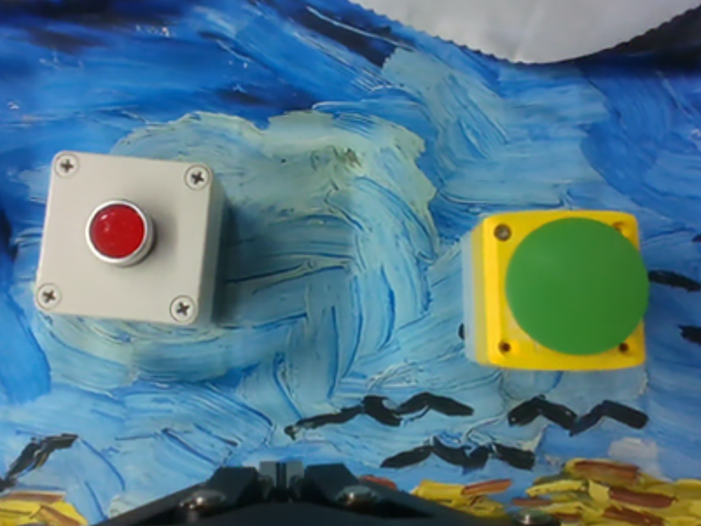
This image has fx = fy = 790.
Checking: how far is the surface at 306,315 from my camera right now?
Approximately 0.429 metres.

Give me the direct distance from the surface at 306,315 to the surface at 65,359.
Approximately 0.133 metres.

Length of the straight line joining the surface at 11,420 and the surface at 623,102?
Approximately 0.376 metres.

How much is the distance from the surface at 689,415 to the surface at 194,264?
Approximately 0.272 metres.

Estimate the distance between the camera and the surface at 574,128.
Approximately 0.445 metres.

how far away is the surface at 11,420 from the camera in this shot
Approximately 0.415 metres.

